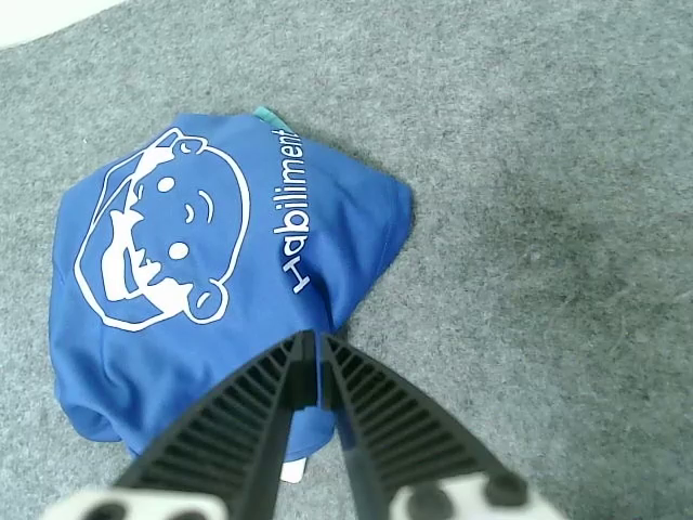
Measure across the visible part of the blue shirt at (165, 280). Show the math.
Actual span: about 22.3 cm
Endpoints: (51, 353), (354, 161)
Span in the image = sqrt((354 - 51)^2 + (353 - 161)^2) = 359 px
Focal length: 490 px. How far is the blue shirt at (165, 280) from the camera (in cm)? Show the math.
Depth = focal length * actual span / span in the image = 490 * 22.3 / 359 = 30.4 cm
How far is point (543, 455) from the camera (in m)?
0.276
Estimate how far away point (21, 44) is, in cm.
47.1
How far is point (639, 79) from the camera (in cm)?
30.8
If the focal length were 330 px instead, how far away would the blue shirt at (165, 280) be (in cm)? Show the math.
Depth = focal length * actual span / span in the image = 330 * 22.3 / 359 = 20.5 cm
